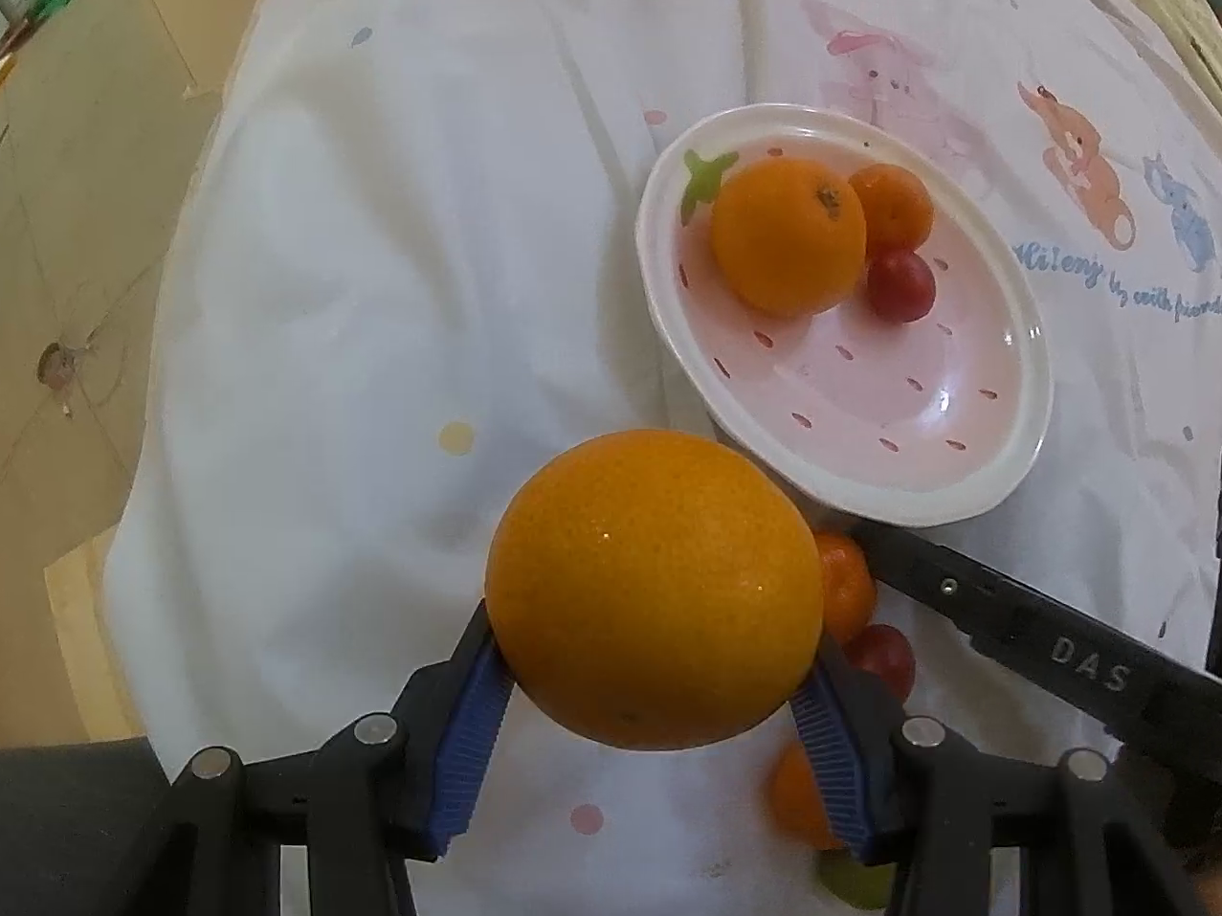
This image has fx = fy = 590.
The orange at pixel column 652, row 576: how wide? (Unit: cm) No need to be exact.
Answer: It measures about 6 centimetres.
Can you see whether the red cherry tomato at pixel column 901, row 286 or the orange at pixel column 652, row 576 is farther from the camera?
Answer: The red cherry tomato is the more distant one.
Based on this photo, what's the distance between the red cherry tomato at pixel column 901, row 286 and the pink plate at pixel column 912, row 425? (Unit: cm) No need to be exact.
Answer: It comes to 6 centimetres.
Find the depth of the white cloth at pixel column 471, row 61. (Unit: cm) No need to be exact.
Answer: Somewhere near 20 centimetres.
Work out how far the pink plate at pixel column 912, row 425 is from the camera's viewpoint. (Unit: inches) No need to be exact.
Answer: The camera is 9 inches from the pink plate at pixel column 912, row 425.
